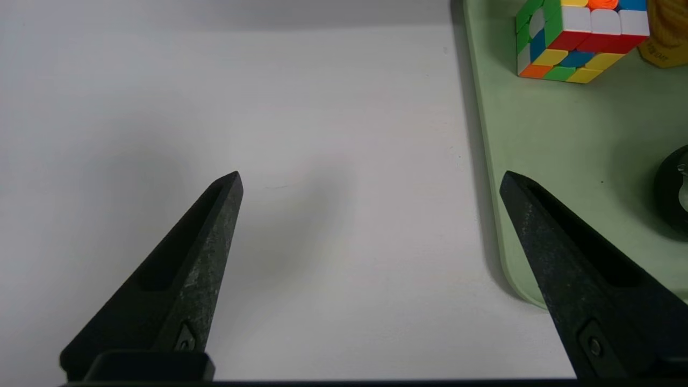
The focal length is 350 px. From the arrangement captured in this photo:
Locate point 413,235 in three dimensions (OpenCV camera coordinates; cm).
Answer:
(5.1, 3.1, 24.3)

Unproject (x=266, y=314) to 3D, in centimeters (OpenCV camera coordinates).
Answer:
(-4.9, 8.2, 22.9)

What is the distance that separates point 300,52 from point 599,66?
0.722 ft

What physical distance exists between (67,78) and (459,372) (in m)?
0.35

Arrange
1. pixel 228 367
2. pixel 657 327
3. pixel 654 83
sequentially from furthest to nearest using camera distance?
pixel 654 83 → pixel 228 367 → pixel 657 327

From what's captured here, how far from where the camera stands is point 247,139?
10.03 inches

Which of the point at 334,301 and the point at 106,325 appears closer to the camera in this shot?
the point at 106,325

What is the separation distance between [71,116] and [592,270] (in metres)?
0.32

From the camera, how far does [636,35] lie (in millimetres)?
216

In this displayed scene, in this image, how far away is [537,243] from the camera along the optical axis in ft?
0.32

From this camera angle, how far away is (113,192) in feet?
0.80

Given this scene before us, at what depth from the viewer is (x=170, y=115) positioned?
0.845 ft

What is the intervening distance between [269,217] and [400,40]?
17.3cm

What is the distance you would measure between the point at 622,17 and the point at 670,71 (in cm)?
10.3

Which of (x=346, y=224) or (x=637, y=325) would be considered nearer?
(x=637, y=325)

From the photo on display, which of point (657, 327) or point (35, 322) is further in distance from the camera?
point (35, 322)

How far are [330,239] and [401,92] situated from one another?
124 millimetres

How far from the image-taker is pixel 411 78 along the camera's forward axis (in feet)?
0.88

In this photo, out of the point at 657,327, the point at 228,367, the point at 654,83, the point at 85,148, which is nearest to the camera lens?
the point at 657,327

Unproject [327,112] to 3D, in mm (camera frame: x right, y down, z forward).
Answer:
(-10, -59, 261)

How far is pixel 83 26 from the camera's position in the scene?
0.27 metres

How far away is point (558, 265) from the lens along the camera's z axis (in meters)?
0.09

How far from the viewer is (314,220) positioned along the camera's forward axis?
0.799 ft
